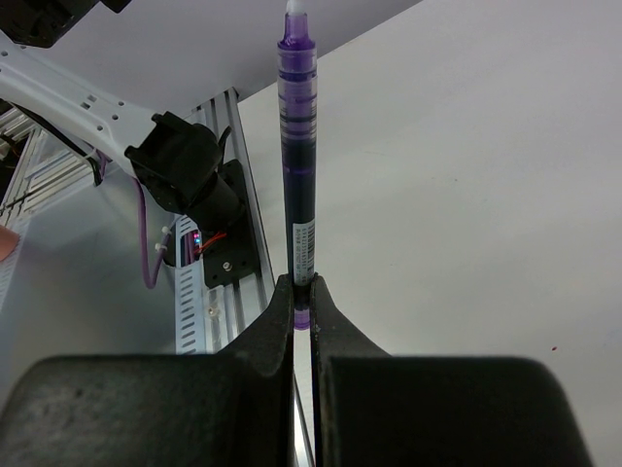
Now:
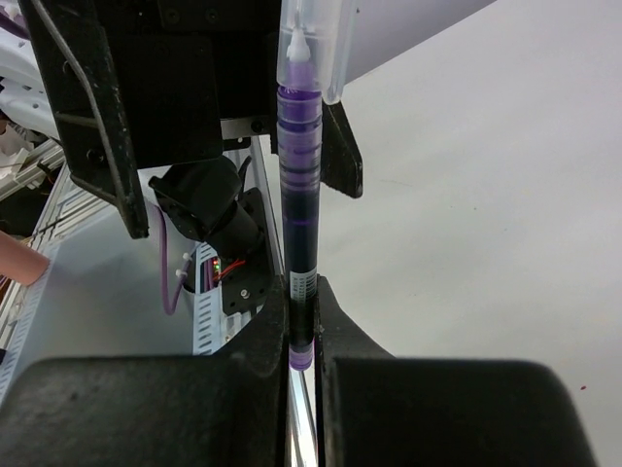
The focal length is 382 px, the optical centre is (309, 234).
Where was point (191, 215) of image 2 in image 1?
[171, 186]
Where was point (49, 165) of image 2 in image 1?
[13, 137]
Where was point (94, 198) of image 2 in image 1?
[65, 172]
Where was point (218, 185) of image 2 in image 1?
[197, 155]
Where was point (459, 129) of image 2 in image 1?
[441, 101]
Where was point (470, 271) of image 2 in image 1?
[451, 241]
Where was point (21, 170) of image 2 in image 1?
out of view
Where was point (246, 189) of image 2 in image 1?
[226, 161]
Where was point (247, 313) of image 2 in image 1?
[229, 286]
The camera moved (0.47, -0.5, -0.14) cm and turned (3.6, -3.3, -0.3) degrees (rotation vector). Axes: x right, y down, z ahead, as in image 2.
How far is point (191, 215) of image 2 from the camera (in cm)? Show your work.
In image 1: (171, 186)
Lens distortion: small
Corrected for the turn = (171, 186) rotated by (-3.6, 3.3, 0.3) degrees = (196, 210)
Disparity in x = 196 − 191 = 5 px, too small to triangulate
Estimated depth ≈ 39.8 cm
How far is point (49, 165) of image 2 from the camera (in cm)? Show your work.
In image 1: (13, 137)
Lens distortion: small
Corrected for the turn = (13, 137) rotated by (-3.6, 3.3, 0.3) degrees = (51, 164)
Disparity in x = 51 − 49 = 2 px, too small to triangulate
Estimated depth ≈ 110.6 cm
